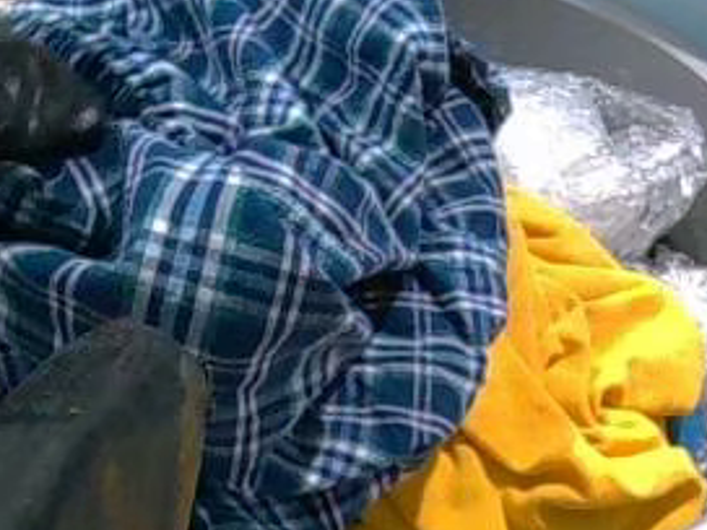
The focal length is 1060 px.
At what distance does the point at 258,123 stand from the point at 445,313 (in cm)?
7.4

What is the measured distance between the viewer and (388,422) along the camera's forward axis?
0.279 metres

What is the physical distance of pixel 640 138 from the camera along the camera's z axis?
1.449 ft

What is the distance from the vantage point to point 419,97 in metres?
0.330

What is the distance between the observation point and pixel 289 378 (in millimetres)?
255

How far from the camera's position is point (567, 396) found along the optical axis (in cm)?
34.1

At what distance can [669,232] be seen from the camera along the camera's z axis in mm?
450

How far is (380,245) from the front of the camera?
29.2 cm

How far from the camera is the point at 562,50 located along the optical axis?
0.480 m

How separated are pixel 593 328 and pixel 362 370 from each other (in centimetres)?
10.7

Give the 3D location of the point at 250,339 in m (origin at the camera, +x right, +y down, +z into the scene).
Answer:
(-0.023, 0.017, 0.241)

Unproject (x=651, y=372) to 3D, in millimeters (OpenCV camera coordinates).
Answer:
(100, 36, 347)

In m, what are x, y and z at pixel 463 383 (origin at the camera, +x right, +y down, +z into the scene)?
(0.030, 0.032, 0.286)

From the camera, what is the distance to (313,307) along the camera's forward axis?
0.814 ft

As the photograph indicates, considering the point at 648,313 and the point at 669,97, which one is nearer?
the point at 648,313

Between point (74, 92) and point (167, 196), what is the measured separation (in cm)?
4.2

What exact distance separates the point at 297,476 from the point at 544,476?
0.289 ft

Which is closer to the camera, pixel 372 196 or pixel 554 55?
pixel 372 196

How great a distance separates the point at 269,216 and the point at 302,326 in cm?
2.7

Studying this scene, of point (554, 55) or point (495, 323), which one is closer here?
point (495, 323)

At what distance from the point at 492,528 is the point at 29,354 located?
14.3cm
